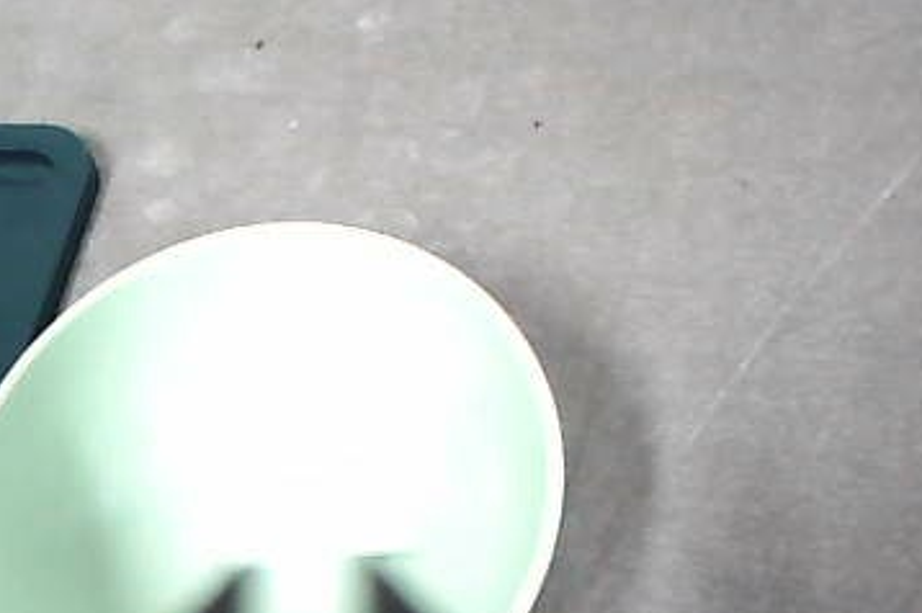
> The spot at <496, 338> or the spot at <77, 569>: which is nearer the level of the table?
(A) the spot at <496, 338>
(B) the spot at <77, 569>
(B) the spot at <77, 569>
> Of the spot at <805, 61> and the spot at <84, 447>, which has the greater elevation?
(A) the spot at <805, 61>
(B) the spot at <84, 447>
(B) the spot at <84, 447>
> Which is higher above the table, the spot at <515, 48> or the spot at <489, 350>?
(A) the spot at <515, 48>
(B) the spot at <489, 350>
(B) the spot at <489, 350>
